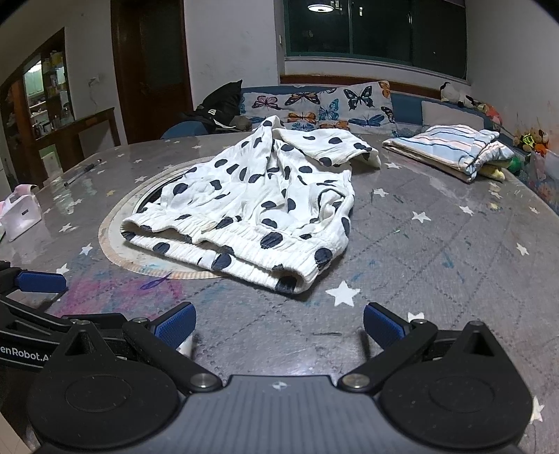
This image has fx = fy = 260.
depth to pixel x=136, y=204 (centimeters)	32.6
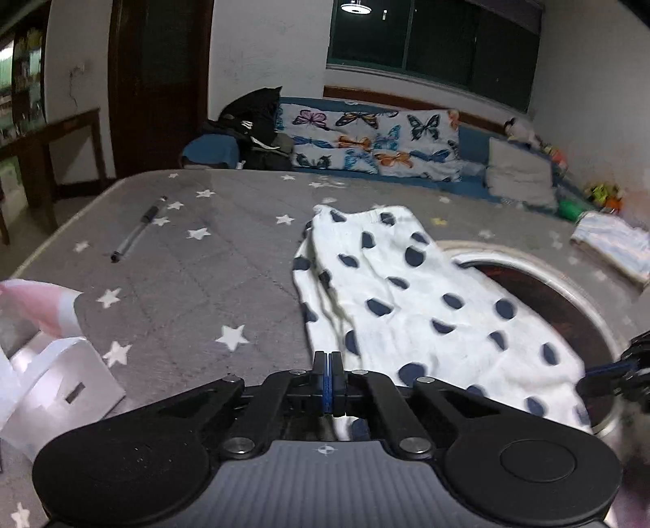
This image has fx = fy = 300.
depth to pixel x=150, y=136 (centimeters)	179.3
